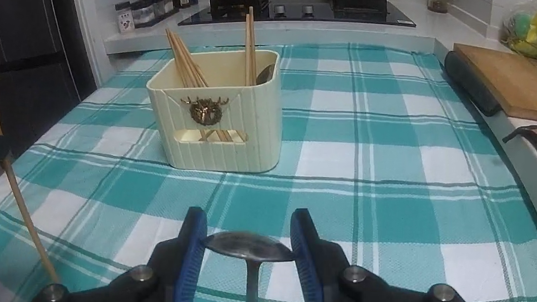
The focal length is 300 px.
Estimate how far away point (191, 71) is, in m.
0.430
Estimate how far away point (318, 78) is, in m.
0.614
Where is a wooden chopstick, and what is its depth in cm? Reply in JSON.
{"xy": [6, 166], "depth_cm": 18.2}
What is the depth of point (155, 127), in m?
0.513
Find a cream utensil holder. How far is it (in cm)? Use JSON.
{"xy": [250, 112], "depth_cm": 34.5}
